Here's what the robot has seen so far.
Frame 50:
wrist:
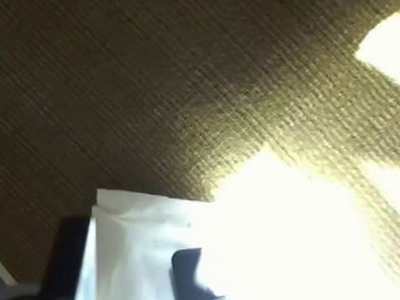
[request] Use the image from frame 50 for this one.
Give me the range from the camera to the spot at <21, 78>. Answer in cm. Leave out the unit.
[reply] 40.5
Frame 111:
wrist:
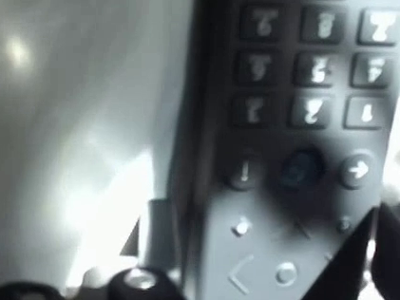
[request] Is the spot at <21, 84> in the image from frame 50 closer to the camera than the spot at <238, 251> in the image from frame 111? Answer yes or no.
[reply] No
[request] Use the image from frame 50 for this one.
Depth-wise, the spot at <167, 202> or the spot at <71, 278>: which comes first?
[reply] spot at <71, 278>
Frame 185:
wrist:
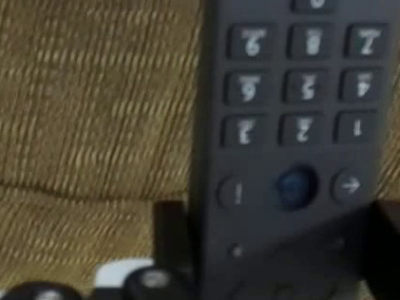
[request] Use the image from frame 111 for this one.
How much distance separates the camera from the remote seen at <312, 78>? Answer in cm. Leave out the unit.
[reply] 15.4
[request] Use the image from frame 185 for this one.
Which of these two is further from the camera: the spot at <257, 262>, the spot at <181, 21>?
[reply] spot at <181, 21>
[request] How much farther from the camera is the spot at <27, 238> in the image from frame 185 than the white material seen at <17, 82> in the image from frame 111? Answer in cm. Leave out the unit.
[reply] 19.8
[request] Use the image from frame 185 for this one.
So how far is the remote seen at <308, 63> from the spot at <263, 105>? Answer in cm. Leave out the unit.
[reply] 1.3
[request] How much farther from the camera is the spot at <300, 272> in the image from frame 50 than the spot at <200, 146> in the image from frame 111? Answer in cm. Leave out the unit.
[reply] 21.9
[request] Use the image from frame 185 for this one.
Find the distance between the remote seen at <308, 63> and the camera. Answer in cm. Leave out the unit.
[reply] 15.0
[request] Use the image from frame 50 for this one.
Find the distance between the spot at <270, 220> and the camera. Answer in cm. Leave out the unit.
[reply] 39.1
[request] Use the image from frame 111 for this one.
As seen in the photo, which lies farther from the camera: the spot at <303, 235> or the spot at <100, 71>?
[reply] spot at <303, 235>
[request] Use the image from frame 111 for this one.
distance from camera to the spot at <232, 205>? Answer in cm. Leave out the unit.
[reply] 15.9
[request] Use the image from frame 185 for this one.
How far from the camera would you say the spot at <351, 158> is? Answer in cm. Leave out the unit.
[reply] 15.8
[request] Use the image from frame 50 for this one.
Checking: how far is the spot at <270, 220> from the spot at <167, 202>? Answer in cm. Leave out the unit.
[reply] 5.8
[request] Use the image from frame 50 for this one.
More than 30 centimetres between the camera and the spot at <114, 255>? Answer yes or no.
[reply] Yes
